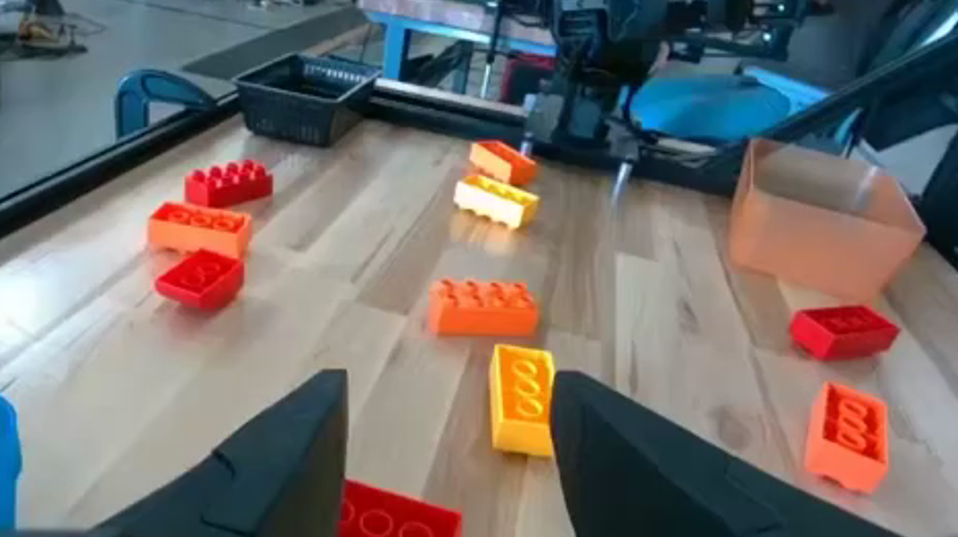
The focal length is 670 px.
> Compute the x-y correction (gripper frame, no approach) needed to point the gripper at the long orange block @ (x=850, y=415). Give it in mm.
right 238; down 134
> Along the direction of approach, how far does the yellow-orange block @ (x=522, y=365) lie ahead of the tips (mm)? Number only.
230
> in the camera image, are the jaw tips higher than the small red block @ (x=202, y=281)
no
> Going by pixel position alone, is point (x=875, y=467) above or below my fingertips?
below
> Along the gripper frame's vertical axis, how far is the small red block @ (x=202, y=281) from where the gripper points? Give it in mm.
down 75
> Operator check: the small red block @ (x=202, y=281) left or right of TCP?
left
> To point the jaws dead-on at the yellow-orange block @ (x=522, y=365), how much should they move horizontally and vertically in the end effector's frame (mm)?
right 55; down 108
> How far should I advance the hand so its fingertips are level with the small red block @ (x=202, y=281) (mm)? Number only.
273
